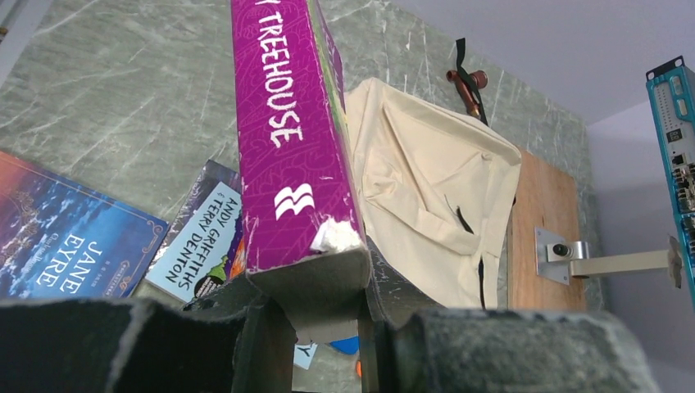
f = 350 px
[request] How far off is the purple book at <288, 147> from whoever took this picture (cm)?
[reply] 8.0 cm.
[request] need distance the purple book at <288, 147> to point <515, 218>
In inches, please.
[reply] 27.4 in.
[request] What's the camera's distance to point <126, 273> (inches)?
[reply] 13.8 in.
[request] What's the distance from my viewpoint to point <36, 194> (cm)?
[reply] 33.5 cm.
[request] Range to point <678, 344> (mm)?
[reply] 687 mm.
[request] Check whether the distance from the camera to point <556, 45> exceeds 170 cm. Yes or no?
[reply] No.
